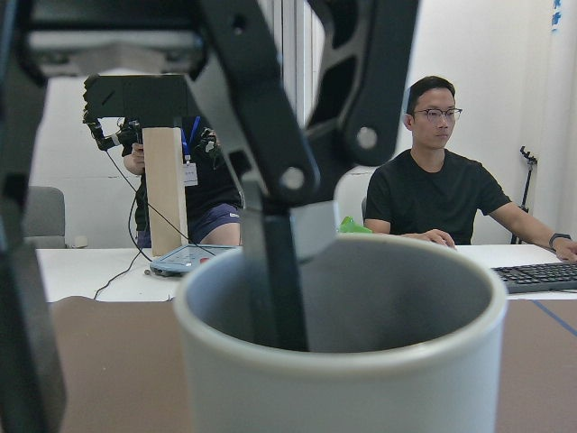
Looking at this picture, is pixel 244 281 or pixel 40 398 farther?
pixel 244 281

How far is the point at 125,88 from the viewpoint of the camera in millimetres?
1212

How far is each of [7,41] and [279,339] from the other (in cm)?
8.6

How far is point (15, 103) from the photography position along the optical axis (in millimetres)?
84

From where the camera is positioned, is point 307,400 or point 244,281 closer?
point 307,400

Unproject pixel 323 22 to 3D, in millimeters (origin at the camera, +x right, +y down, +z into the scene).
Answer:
(9, -53, 114)

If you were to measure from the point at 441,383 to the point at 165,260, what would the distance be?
115.1 centimetres

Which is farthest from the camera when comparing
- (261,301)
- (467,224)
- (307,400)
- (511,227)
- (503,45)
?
(503,45)

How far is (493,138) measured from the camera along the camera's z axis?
251.9 centimetres

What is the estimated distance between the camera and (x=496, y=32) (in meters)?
2.402

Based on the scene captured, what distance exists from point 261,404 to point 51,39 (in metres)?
0.083

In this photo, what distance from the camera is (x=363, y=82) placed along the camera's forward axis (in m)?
0.106

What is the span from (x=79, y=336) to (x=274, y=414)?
59.7cm

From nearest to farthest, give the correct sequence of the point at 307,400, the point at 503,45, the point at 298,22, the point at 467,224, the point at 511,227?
the point at 307,400
the point at 298,22
the point at 511,227
the point at 467,224
the point at 503,45

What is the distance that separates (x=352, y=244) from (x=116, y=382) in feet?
1.431

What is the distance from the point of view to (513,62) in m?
2.435

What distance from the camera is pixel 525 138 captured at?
8.223 feet

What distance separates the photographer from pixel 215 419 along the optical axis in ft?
0.295

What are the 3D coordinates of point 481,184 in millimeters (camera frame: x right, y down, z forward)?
(726, -115, 1575)

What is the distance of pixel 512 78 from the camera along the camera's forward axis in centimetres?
245.2

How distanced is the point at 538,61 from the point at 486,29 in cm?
34.9

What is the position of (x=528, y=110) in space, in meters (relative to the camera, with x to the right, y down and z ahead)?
(1.413, -0.618, 2.460)
